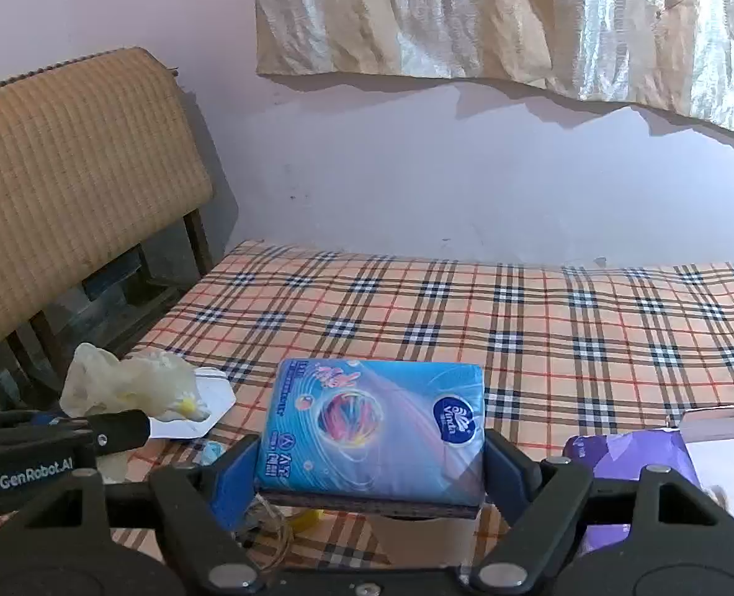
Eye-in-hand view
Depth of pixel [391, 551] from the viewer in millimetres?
264
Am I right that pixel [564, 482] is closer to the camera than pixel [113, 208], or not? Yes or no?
yes
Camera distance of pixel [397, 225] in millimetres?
1155
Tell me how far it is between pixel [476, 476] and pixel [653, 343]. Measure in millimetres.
465
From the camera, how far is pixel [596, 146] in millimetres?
891
